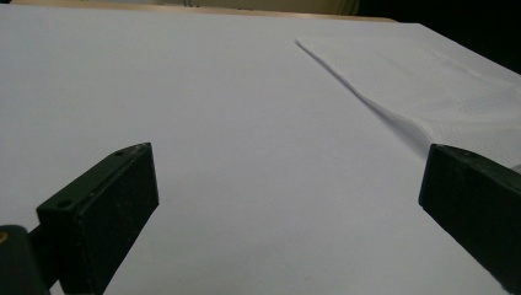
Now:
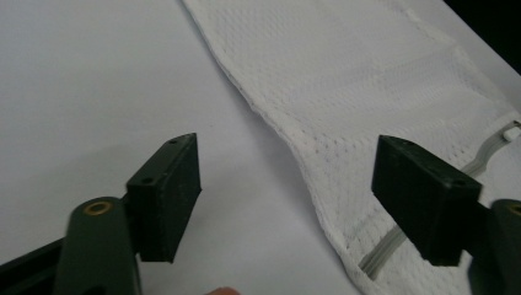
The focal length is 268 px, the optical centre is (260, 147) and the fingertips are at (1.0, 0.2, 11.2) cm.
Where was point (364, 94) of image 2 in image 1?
[451, 115]
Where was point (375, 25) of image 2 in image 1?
[447, 79]
